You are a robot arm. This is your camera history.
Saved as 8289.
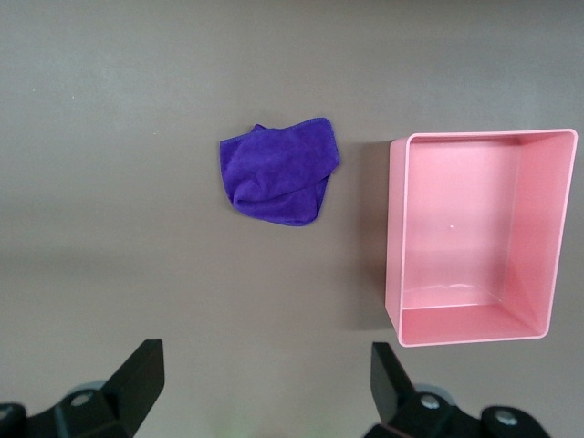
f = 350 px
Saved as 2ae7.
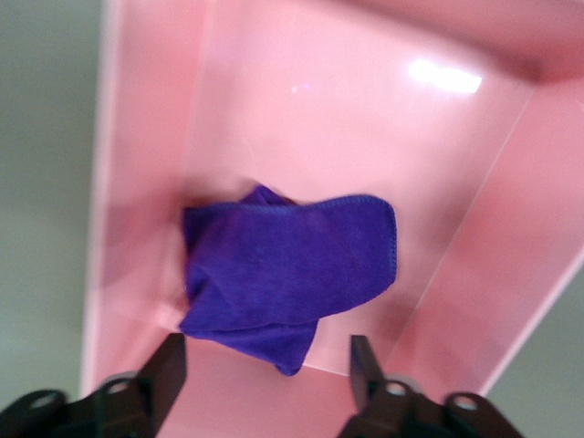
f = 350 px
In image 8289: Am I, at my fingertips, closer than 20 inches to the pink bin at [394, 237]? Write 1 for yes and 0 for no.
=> 1
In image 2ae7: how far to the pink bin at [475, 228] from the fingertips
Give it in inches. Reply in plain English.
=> 7.2 inches from the fingertips.
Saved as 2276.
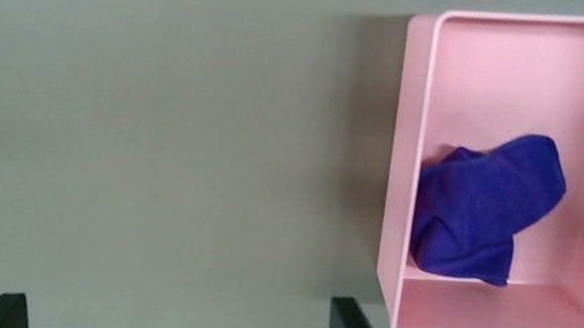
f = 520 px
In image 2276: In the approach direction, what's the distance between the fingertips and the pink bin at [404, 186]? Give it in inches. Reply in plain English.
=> About 12.9 inches.
